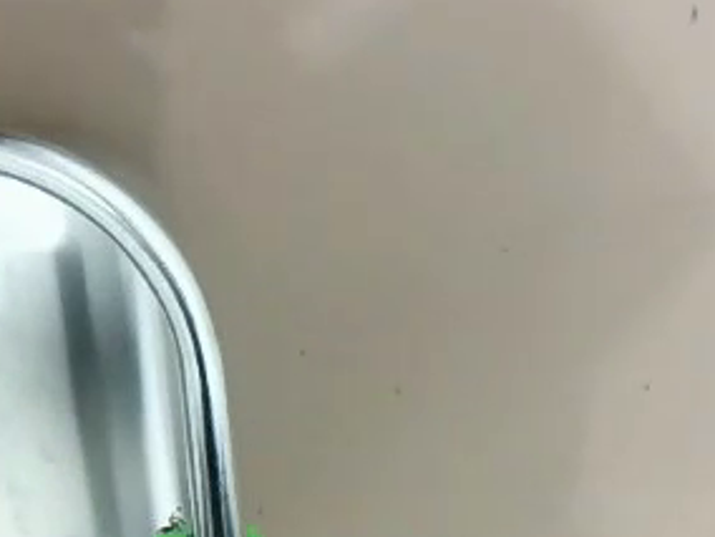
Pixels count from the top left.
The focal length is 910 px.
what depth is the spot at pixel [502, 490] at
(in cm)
Approx. 17.4 cm
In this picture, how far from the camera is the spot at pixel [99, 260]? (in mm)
Approx. 148 mm
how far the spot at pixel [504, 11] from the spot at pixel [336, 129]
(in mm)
Approx. 34 mm
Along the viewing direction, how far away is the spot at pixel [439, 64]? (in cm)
Approx. 14.8 cm
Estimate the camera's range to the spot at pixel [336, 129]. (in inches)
Approx. 5.9 in
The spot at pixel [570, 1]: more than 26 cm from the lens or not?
No
